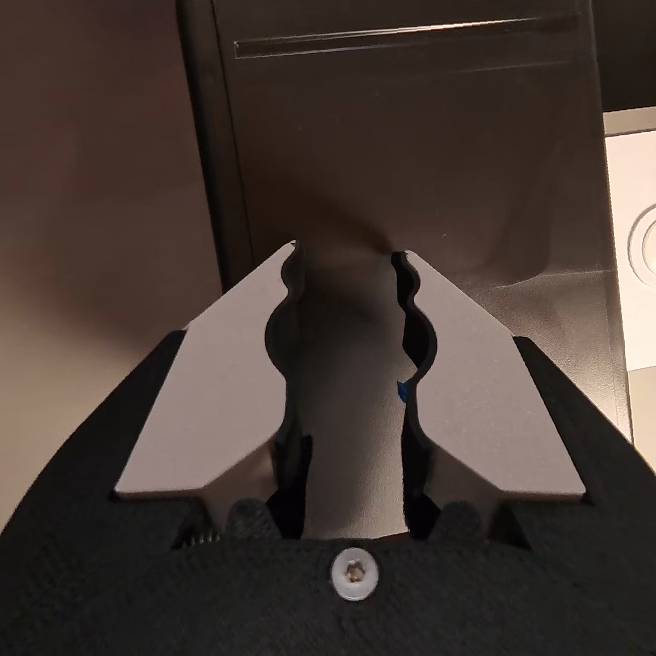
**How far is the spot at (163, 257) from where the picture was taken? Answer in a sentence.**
The photo places the spot at (163, 257) at a depth of 0.360 m.

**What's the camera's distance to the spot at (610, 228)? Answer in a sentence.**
From where the picture was taken, the spot at (610, 228) is about 0.161 m away.

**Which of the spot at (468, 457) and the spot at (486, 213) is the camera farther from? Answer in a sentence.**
Between the spot at (468, 457) and the spot at (486, 213), the more distant from the lens is the spot at (486, 213).

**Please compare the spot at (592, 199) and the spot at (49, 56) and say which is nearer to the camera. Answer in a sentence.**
Comparing how far the spot at (592, 199) and the spot at (49, 56) are from the camera, the nearer is the spot at (592, 199).

